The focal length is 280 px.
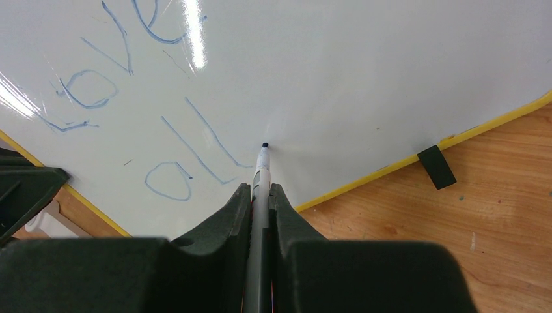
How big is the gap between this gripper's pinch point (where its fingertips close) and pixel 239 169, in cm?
6.2

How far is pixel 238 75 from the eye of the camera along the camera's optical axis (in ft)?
0.558

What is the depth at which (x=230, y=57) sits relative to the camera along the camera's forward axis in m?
0.165

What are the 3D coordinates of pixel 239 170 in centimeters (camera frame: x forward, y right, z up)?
(20.8, -2.5, -1.1)

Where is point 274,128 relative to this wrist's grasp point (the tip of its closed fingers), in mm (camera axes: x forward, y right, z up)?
(37, 6, 37)

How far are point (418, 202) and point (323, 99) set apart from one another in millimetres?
107

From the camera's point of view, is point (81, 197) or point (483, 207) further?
point (81, 197)

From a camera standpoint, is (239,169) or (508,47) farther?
(239,169)

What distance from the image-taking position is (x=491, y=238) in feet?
0.581

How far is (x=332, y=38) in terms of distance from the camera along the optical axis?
153mm

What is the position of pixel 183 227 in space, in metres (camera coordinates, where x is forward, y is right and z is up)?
(0.245, -0.080, -0.063)

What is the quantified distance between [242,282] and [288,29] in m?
0.128

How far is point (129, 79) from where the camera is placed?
0.588ft

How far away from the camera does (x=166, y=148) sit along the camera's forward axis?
0.204 m

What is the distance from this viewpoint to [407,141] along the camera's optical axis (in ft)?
0.590

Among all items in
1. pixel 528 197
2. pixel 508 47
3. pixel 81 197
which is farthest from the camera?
pixel 81 197

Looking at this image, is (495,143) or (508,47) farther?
(495,143)

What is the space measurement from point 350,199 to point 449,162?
0.077 m

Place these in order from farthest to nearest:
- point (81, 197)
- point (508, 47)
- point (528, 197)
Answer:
1. point (81, 197)
2. point (528, 197)
3. point (508, 47)

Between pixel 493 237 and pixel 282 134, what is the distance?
0.150m

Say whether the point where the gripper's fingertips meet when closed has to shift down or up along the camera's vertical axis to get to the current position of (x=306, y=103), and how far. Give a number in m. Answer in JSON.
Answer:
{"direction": "up", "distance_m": 0.052}

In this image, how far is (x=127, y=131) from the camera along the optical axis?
20.0 centimetres

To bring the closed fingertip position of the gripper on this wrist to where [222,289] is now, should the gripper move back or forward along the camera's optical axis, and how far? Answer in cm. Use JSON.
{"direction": "back", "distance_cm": 8.6}

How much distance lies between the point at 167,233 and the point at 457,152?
0.245 meters

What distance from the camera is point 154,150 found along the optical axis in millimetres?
206

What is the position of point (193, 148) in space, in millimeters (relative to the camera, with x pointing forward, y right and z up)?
(202, -58, 5)

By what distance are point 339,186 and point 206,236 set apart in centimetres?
14.2
